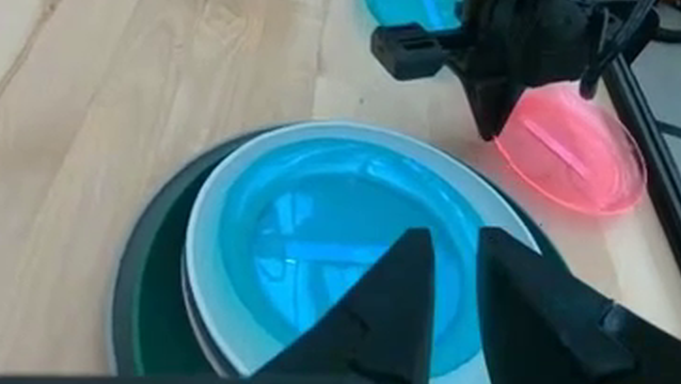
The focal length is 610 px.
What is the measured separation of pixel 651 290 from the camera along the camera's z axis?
0.435m

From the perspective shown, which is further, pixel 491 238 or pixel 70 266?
pixel 70 266

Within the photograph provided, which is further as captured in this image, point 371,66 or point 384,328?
point 371,66

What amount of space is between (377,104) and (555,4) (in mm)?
158

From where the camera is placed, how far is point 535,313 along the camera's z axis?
74 mm

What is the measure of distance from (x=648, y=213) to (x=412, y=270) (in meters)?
0.474

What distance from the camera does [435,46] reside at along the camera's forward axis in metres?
0.392

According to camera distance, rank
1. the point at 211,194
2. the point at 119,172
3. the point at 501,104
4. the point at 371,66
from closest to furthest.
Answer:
the point at 211,194
the point at 119,172
the point at 501,104
the point at 371,66

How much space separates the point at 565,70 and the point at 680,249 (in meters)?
0.197

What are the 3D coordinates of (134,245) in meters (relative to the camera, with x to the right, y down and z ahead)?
(-0.099, 0.026, 0.309)

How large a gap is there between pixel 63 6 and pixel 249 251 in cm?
24.8

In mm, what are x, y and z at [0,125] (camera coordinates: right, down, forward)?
(-191, -38, 358)

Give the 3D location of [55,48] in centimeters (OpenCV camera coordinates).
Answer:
(-18.4, -9.4, 40.6)

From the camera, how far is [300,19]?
50.7 centimetres

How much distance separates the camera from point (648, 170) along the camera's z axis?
0.522 meters

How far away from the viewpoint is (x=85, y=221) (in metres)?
0.337

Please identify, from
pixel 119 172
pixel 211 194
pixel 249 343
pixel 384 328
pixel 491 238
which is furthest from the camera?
pixel 119 172

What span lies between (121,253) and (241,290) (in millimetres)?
83

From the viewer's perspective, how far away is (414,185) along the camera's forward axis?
37.3 centimetres

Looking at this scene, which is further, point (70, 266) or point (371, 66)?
point (371, 66)

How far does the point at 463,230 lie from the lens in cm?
35.6

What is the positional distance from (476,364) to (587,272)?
0.589ft

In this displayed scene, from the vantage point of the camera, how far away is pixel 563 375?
0.217 ft
